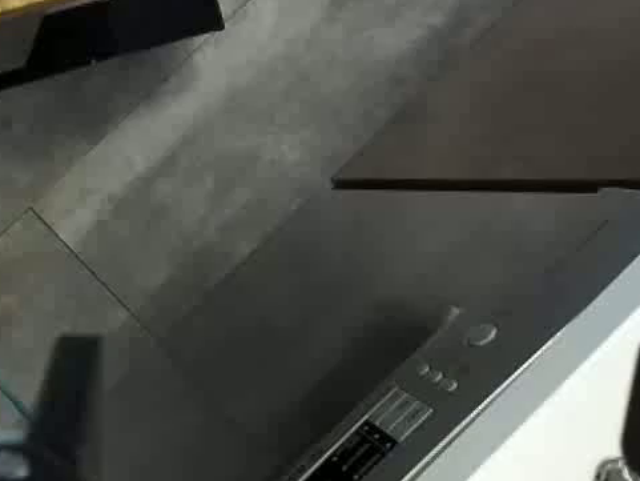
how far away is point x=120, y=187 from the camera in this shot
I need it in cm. That's 132 centimetres.
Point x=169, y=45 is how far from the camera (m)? It's about 1.33 metres away.
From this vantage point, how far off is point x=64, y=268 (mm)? Point x=64, y=268 sits about 1299 millimetres away.
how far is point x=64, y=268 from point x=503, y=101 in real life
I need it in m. Just about 0.60 metres.
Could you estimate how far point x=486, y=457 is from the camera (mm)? The camera is 548 millimetres from point x=486, y=457.
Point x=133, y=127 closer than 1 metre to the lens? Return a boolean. false
